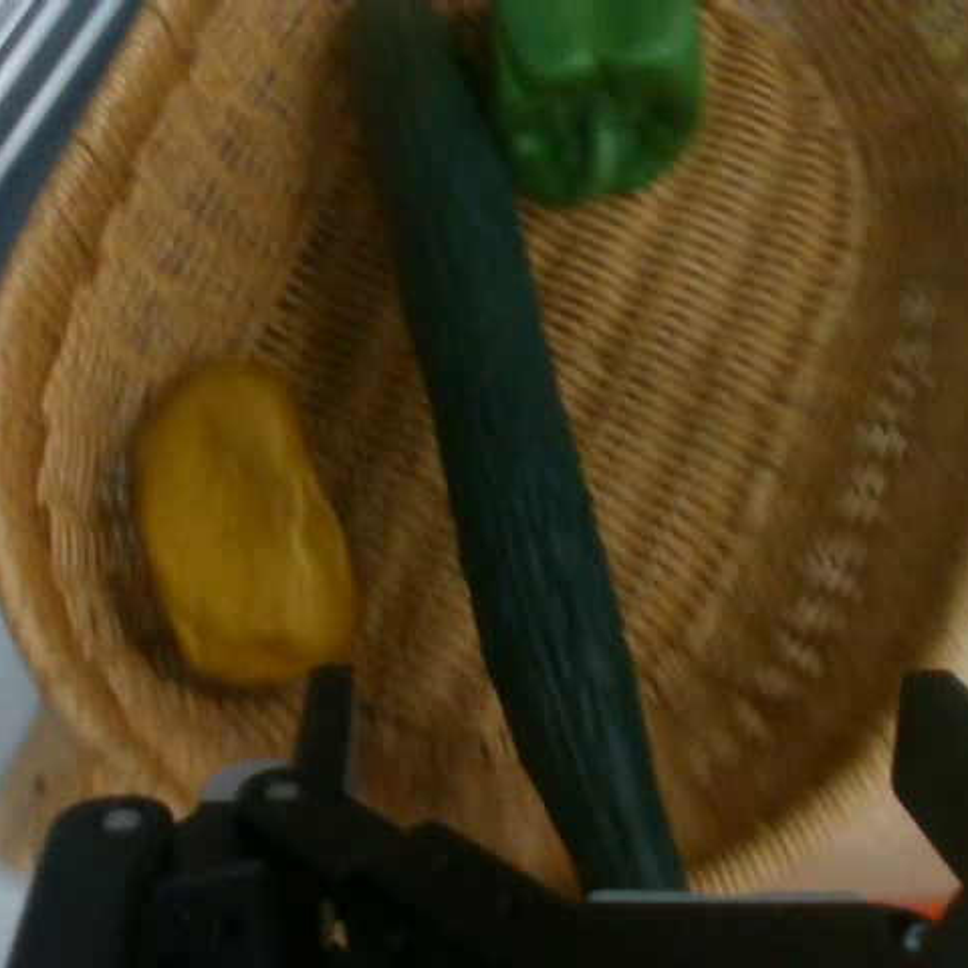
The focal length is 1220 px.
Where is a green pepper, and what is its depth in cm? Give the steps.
Position in the image: (597, 99)
Opposite edges: (493, 101), (700, 101)
Size in the image = 700 - 493 = 207 px
Actual size ≈ 6.3 cm
Depth = focal length · actual size / size in the image = 1220 · 6.3 / 207 = 37.1 cm
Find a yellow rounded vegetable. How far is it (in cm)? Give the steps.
Position in the image: (243, 535)
Opposite edges: (190, 380), (289, 679)
Size in the image = √((289 - 190)² + (679 - 380)²) = 315 px
Actual size ≈ 8.6 cm
Depth = focal length · actual size / size in the image = 1220 · 8.6 / 315 = 33.3 cm
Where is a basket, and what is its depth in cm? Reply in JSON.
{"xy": [803, 331], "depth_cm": 37.5}
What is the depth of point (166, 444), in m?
0.329
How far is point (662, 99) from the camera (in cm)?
36.3
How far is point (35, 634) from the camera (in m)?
0.299
